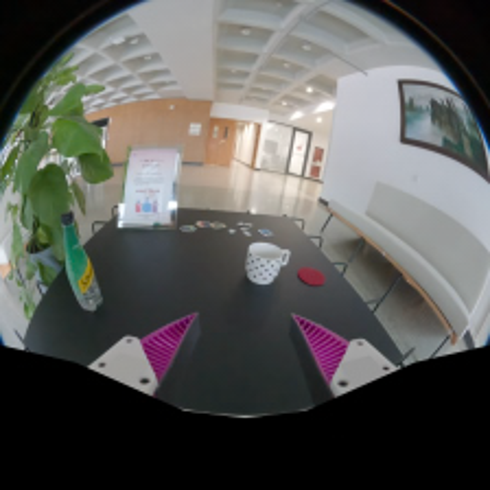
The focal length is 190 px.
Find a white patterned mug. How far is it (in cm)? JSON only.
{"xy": [265, 263], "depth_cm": 44.8}
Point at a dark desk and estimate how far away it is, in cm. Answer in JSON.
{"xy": [208, 318], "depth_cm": 35.9}
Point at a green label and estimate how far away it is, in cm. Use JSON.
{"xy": [84, 274], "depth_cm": 25.2}
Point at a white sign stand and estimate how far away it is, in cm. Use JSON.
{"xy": [149, 187], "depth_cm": 64.0}
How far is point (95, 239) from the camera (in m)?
0.525
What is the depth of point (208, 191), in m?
3.177
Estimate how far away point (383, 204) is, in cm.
175.9
